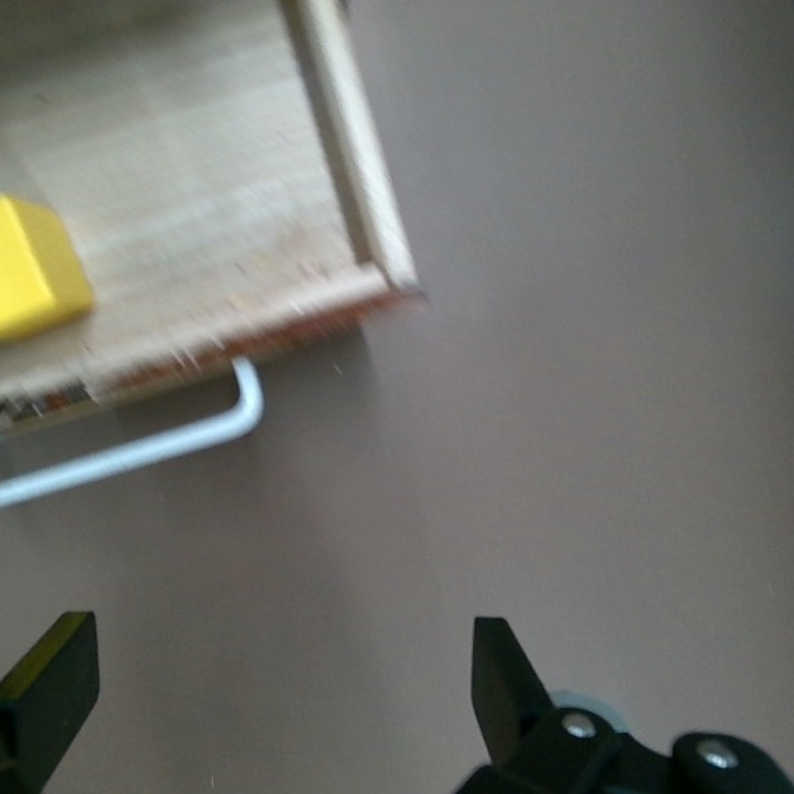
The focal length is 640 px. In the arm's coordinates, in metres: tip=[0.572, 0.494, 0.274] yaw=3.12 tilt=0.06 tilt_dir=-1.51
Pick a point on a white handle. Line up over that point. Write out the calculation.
White handle: at (214, 430)
Where the gripper would land: (316, 462)
Error right in the picture ≈ -0.043 m
Error up in the picture ≈ 0.038 m
Picture right, in the arm's axes = (cos(yaw), sin(yaw)) = (cos(3.12), sin(3.12)) = (-1.000, 0.022)
Picture up, in the arm's axes = (-sin(yaw), cos(yaw)) = (-0.022, -1.000)
Move = error right × picture right + error up × picture up = -0.043 × (-1.000, 0.022) + 0.038 × (-0.022, -1.000) = (0.042, -0.039) m
Target = tip + move = (0.572, 0.494) + (0.042, -0.039) = (0.614, 0.455) m
Length of the move = √(0.042² + (-0.039)²) = 0.057 m
Lined up before the move (within 0.02 m)? 0.057 ≥ 0.02, so no
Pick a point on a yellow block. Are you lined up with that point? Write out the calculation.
Yellow block: at (0, 268)
Where the gripper would land: (316, 462)
Error right in the picture ≈ -0.127 m
Error up in the picture ≈ 0.110 m
Picture right, in the arm's axes = (cos(yaw), sin(yaw)) = (cos(3.12), sin(3.12)) = (-1.000, 0.022)
Picture up, in the arm's axes = (-sin(yaw), cos(yaw)) = (-0.022, -1.000)
Move = error right × picture right + error up × picture up = -0.127 × (-1.000, 0.022) + 0.110 × (-0.022, -1.000) = (0.125, -0.113) m
Target = tip + move = (0.572, 0.494) + (0.125, -0.113) = (0.697, 0.381) m
Length of the move = √(0.125² + (-0.113)²) = 0.169 m
Lined up (within 0.02 m)? 0.169 ≥ 0.02, so no
